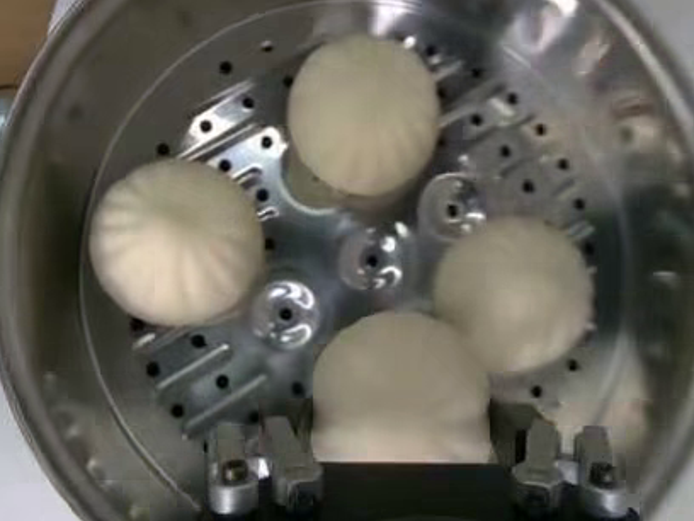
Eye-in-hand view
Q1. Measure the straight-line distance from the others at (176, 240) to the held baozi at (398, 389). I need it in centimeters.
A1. Somewhere around 10.8 centimeters.

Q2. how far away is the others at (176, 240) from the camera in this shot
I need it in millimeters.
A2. 232 millimeters.

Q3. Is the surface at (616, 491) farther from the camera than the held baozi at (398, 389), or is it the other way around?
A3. The held baozi at (398, 389) is the more distant one.

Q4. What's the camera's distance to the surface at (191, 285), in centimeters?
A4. I'd say 23.5 centimeters.

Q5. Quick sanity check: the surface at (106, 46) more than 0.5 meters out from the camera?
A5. no

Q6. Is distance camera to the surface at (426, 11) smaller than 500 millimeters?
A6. yes

